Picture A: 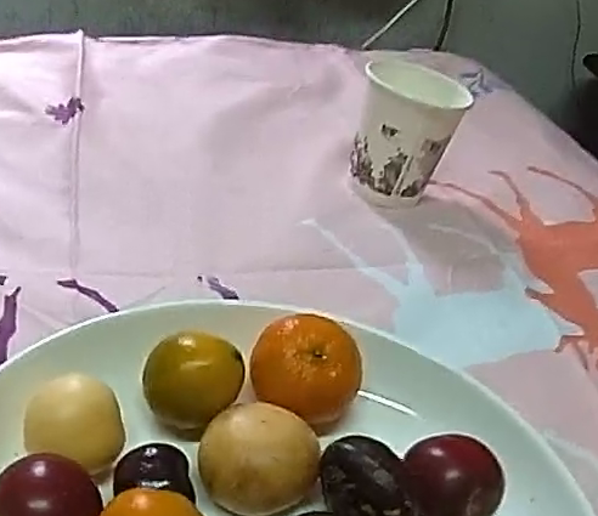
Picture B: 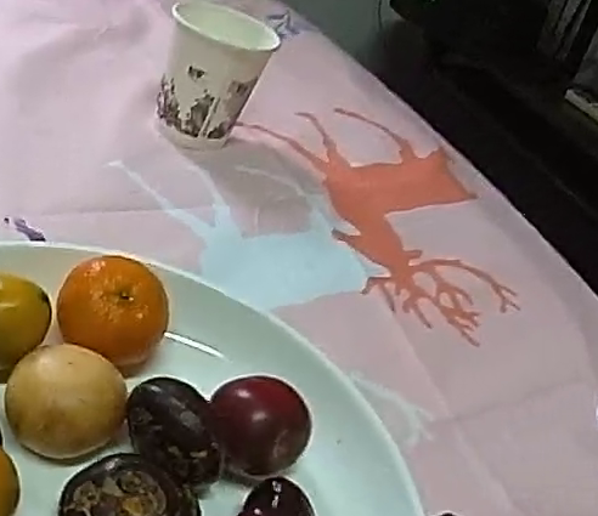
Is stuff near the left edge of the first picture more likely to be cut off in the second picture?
yes
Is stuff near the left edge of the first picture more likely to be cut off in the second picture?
yes
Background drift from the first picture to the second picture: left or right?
left
